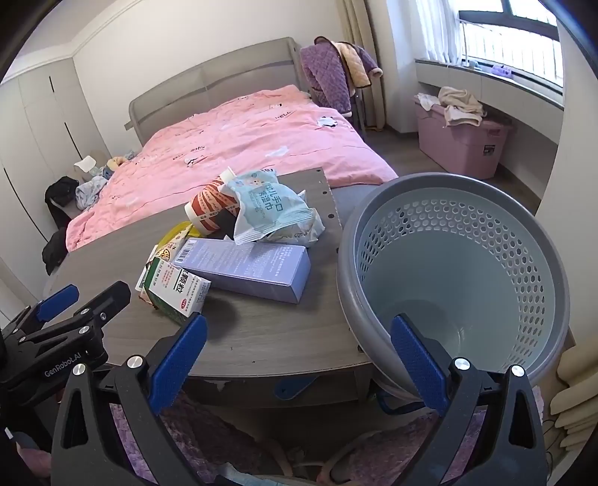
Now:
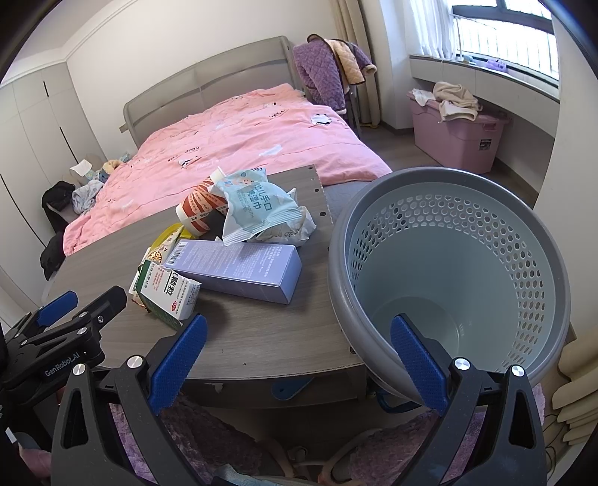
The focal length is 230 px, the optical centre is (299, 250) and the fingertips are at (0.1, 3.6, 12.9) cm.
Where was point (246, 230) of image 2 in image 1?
[257, 230]
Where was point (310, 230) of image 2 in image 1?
[319, 232]
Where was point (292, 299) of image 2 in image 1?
[301, 298]
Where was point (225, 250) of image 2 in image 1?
[236, 249]
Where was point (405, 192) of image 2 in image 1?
[411, 197]
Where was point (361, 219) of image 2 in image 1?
[369, 222]
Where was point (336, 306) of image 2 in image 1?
[346, 306]
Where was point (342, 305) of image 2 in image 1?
[351, 305]
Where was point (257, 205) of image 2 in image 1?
[268, 206]
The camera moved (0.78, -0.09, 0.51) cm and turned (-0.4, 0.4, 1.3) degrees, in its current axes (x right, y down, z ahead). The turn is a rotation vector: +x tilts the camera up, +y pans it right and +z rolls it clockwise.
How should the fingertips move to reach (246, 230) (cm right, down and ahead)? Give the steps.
Match in image 1: (257, 230)
Lens distortion: small
Without the rotation = (257, 230) rotated by (0.4, -0.4, -1.3) degrees = (255, 229)
Parallax in x = 255 - 246 = 9 px, too small to triangulate
Depth ≈ 20.4 cm
Right of the camera ≈ -4.8 cm
Down from the camera ≈ -1.9 cm
From the fingertips = (right, down, depth) - fingertips = (-4.8, -1.9, 20.4) - (0.1, 3.6, 12.9) = (-4.9, -5.5, 7.5) cm
Would closing now pinch that exact spot? no
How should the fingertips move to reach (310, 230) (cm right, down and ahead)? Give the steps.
Match in image 1: (319, 232)
Lens distortion: small
Without the rotation = (319, 232) rotated by (0.4, -0.4, -1.3) degrees = (317, 230)
Parallax in x = 317 - 310 = 7 px, too small to triangulate
Depth ≈ 24.4 cm
Right of the camera = (x - centre x) · depth / focal length = (310 - 299) · 24.4 / 230 = 1.2 cm
Down from the camera = (y - centre y) · depth / focal length = (230 - 250) · 24.4 / 230 = -2.1 cm
From the fingertips = (right, down, depth) - fingertips = (1.2, -2.1, 24.4) - (0.1, 3.6, 12.9) = (1.1, -5.7, 11.5) cm
Would closing now pinch that exact spot? no
